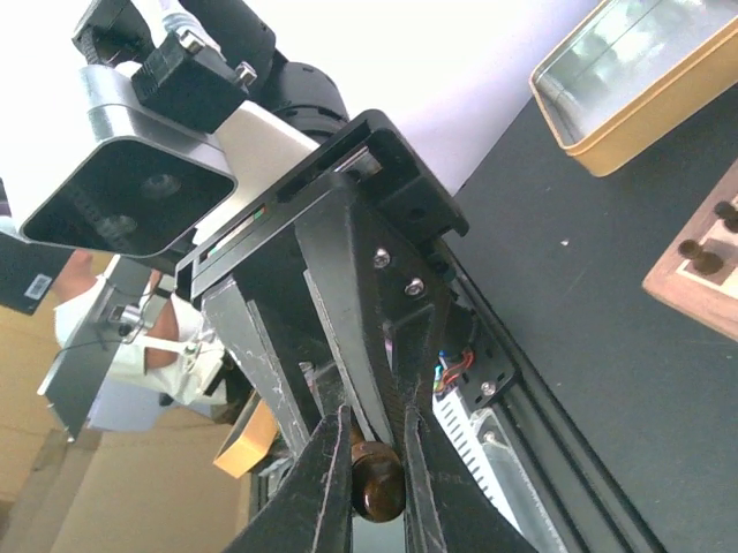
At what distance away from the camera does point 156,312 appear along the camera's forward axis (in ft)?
3.063

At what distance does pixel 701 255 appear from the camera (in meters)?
0.315

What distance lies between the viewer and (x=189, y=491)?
2158 millimetres

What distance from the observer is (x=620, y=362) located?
377 mm

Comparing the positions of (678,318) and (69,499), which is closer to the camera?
(678,318)

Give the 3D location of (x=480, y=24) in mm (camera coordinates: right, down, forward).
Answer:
(168, -368, 650)

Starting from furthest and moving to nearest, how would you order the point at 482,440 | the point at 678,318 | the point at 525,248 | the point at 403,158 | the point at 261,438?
the point at 261,438, the point at 525,248, the point at 482,440, the point at 678,318, the point at 403,158

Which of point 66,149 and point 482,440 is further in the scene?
point 482,440

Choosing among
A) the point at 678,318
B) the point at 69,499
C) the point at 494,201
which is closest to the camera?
the point at 678,318

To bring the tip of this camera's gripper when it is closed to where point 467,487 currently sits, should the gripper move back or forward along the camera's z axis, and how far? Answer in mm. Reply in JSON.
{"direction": "back", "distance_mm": 35}

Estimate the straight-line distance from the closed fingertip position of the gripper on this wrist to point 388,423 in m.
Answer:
0.016

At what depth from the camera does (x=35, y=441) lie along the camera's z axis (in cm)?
201.3

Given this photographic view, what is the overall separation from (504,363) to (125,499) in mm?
2174

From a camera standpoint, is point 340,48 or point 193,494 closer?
point 340,48

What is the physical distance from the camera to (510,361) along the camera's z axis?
18.28 inches

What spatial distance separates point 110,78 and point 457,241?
587 millimetres

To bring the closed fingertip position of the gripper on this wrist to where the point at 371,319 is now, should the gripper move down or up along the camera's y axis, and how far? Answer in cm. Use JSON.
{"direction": "up", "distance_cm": 2.2}

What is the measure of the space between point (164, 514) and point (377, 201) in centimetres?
234.5

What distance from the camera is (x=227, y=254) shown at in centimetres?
15.6

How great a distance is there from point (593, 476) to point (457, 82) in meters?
0.567

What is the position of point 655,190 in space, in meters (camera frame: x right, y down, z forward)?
(0.271, -0.081, 0.416)

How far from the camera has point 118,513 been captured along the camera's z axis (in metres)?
1.957

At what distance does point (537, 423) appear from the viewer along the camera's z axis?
41.7 cm

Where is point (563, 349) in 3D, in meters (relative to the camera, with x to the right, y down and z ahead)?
(0.190, 0.068, 0.428)

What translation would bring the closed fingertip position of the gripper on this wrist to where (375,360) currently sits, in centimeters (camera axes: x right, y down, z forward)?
(0.0, -1.2, 2.4)

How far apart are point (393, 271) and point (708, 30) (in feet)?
1.651

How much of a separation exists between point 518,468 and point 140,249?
0.393 m
